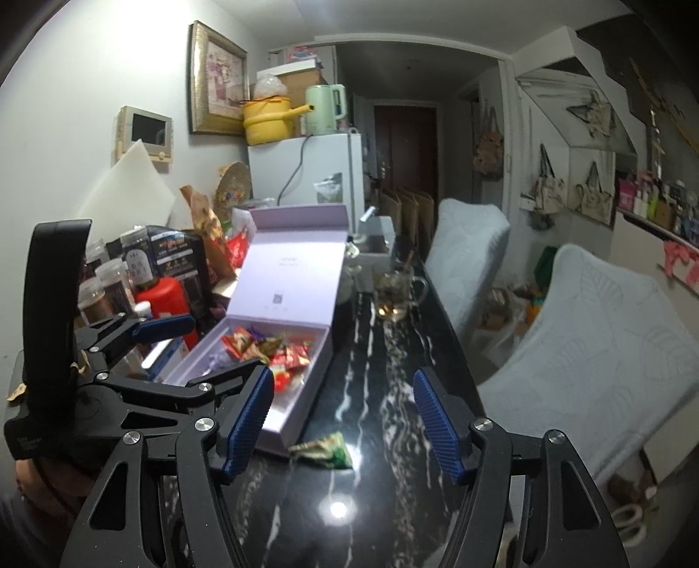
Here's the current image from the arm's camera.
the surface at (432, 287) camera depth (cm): 69.0
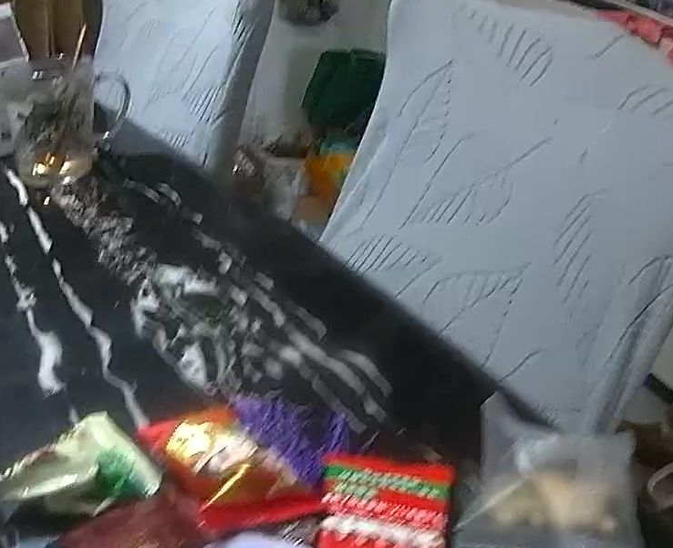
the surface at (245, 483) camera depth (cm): 19.1
